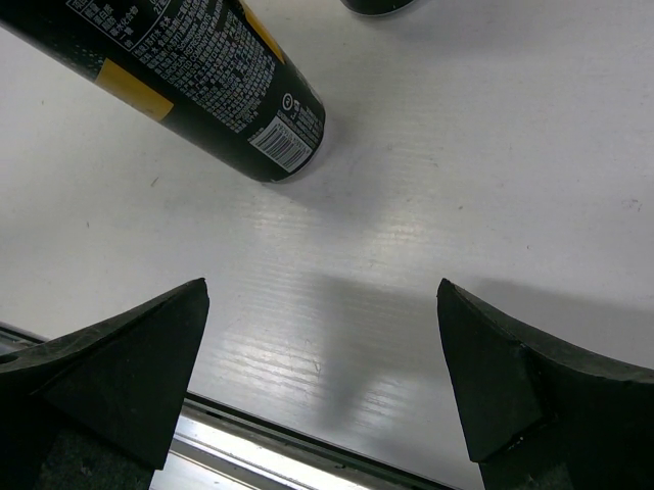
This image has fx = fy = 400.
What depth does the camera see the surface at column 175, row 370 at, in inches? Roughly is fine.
5 inches
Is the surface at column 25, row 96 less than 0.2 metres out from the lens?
No
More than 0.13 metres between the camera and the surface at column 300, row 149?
Yes
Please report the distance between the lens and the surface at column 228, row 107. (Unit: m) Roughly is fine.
0.15 metres
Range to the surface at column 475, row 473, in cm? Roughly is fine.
11 centimetres
